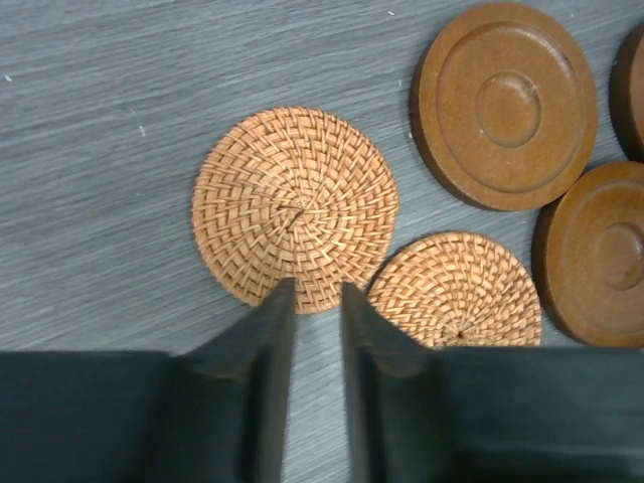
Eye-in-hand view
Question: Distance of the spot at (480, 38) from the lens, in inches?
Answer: 8.1 inches

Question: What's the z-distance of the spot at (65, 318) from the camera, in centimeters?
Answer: 17.0 centimeters

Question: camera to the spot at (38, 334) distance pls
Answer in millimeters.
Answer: 168 millimeters

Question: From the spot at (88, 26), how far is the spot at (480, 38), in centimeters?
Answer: 18.9 centimeters

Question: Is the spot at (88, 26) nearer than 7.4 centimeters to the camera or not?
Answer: No

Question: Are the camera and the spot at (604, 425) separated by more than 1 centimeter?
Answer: Yes

